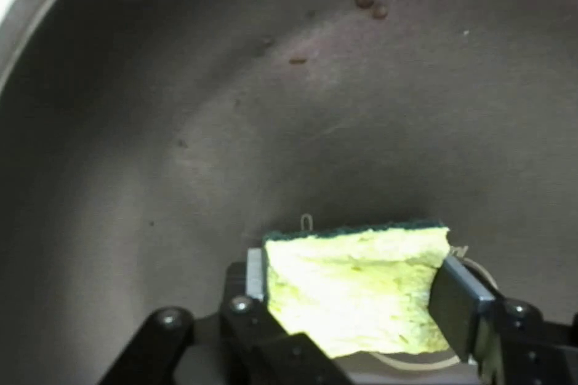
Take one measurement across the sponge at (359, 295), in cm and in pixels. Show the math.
True size: about 4.5 cm
Endpoints: (356, 230), (363, 351)
Apparent size = sqrt((363 - 356)^2 + (351 - 230)^2) = 121 px
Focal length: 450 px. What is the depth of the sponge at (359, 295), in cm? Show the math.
Distance from the camera = focal length * true size / apparent size = 450 * 4.5 / 121 = 16.7 cm
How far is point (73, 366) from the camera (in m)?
0.180
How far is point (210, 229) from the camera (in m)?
0.176
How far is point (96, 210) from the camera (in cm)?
17.3
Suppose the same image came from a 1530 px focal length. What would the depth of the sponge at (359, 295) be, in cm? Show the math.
Distance from the camera = focal length * true size / apparent size = 1530 * 4.5 / 121 = 56.9 cm
